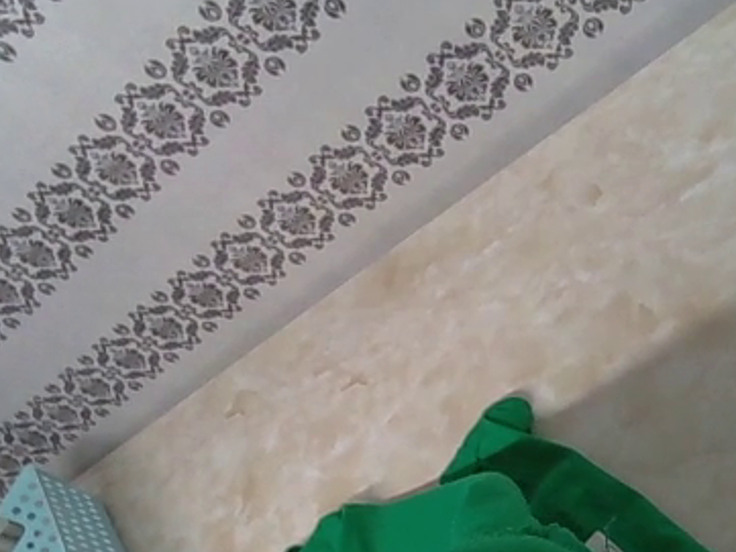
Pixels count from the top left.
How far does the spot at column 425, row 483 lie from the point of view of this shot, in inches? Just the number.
20.1
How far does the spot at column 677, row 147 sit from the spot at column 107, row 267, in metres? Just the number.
0.465
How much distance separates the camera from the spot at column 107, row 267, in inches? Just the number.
27.4
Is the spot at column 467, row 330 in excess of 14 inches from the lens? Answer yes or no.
Yes.
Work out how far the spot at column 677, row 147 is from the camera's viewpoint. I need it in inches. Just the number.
20.0
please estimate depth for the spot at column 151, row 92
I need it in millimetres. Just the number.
587
